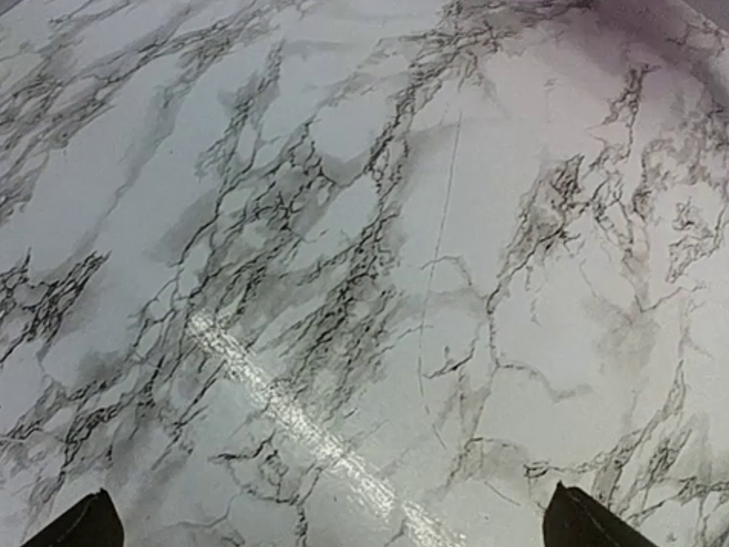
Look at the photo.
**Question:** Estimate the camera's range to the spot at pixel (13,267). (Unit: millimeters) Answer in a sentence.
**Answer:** From the viewpoint of this photo, the spot at pixel (13,267) is 268 mm away.

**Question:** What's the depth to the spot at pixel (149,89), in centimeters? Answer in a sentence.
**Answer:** The spot at pixel (149,89) is at a depth of 32.8 cm.

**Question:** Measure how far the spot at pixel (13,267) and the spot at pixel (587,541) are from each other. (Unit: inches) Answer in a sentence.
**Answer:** The actual distance between the spot at pixel (13,267) and the spot at pixel (587,541) is close to 12.7 in.

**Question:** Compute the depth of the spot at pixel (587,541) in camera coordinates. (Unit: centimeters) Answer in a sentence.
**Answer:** From the lens, the spot at pixel (587,541) is about 7.9 cm away.

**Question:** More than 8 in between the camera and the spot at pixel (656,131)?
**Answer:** Yes.

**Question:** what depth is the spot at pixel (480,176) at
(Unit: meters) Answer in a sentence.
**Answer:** From the lens, the spot at pixel (480,176) is about 0.309 m away.

